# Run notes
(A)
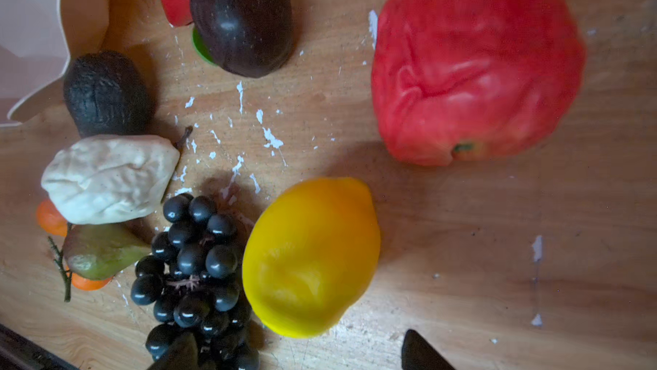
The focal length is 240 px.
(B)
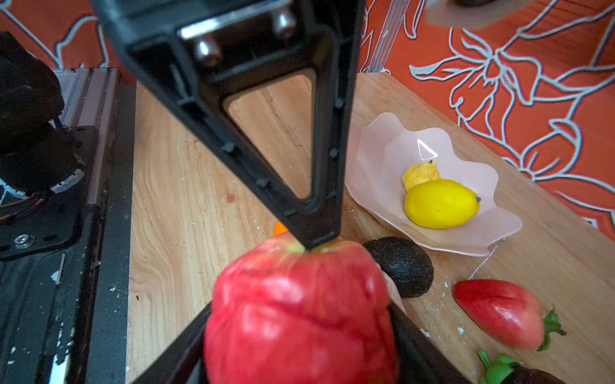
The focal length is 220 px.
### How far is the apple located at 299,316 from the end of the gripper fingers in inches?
Close to 1.4 inches.

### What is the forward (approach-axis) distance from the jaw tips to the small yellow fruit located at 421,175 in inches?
Still 9.4 inches.

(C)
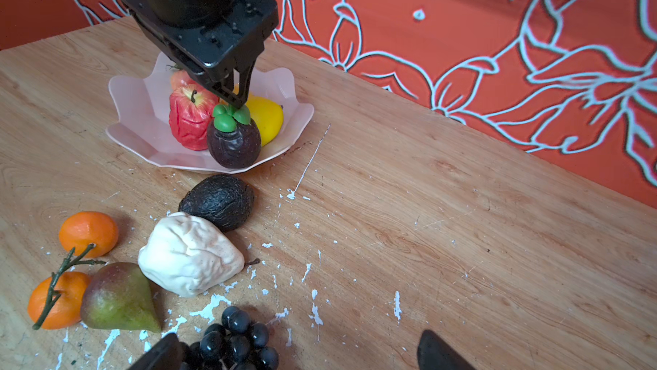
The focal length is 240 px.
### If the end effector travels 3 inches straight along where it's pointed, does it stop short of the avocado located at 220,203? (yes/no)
Yes.

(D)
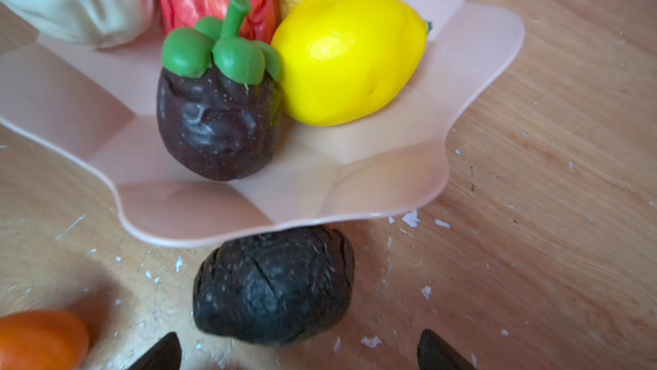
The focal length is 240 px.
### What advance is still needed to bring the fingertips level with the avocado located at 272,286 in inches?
Around 0.5 inches to go.

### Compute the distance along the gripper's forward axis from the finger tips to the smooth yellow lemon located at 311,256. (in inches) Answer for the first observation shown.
1.0 inches from the fingertips.

